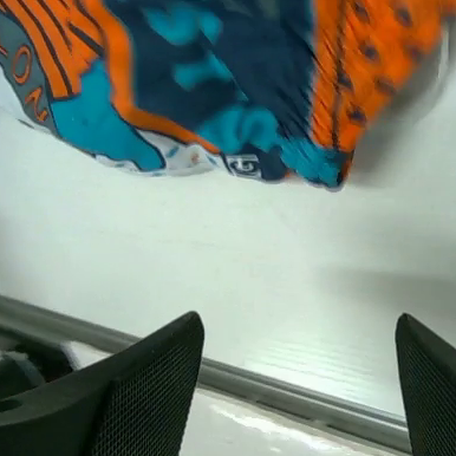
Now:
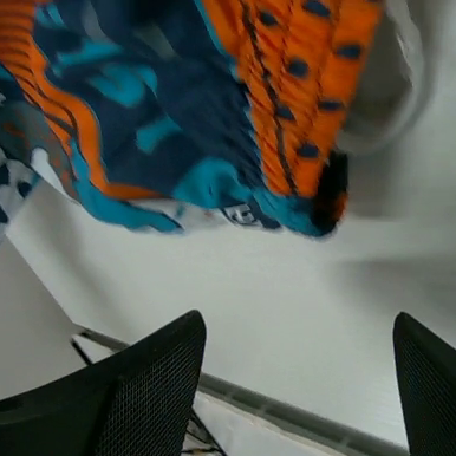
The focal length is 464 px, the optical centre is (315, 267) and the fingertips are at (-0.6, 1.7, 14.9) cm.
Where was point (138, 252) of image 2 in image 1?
[69, 192]
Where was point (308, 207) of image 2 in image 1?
[343, 160]
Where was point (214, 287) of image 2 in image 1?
[162, 239]
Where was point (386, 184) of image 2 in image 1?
[381, 161]
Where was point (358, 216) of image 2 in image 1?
[351, 181]
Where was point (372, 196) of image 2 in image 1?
[365, 168]
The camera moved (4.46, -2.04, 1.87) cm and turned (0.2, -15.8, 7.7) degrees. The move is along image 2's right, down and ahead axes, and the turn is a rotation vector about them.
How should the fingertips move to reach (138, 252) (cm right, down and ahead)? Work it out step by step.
Same point in image 1: (69, 192)
Lens distortion: small
Corrected for the turn = (69, 192) rotated by (-0.2, 15.8, -7.7) degrees = (208, 223)
Shift in x = 208 - 138 = 70 px
Pixels from centre = 208 - 315 = -107 px
Depth = (focal length · move right - pixels from centre · move ahead) / shift = (464 · 4.46 - (-107) · 1.87) / 70 = (2069.44 - (-200.09)) / 70 = 2269.53 / 70 = 32.4 cm
Right of the camera = (x - centre x) · depth / focal length = (138 - 315) · 32.4 / 464 = -12.4 cm
Down from the camera = (y - centre y) · depth / focal length = (252 - 267) · 32.4 / 464 = -1.0 cm
Offset = (right, down, depth) - fingertips = (-12.4, -1.0, 32.4) - (-0.6, 1.7, 14.9) = (-11.8, -2.7, 17.5) cm
Between the fingers? no
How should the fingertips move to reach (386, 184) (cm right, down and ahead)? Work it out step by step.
Same point in image 1: (381, 161)
Lens distortion: small
Corrected for the turn = (381, 161) rotated by (-0.2, 15.8, -7.7) degrees = (503, 137)
Shift in x = 503 - 386 = 117 px
Pixels from centre = 503 - 315 = 188 px
Depth = (focal length · move right - pixels from centre · move ahead) / shift = (464 · 4.46 - 188 · 1.87) / 117 = (2069.44 - 351.56) / 117 = 1717.88 / 117 = 14.7 cm
Right of the camera = (x - centre x) · depth / focal length = (386 - 315) · 14.7 / 464 = 2.2 cm
Down from the camera = (y - centre y) · depth / focal length = (184 - 267) · 14.7 / 464 = -2.6 cm
Offset = (right, down, depth) - fingertips = (2.2, -2.6, 14.7) - (-0.6, 1.7, 14.9) = (2.8, -4.3, -0.2) cm
Between the fingers? no
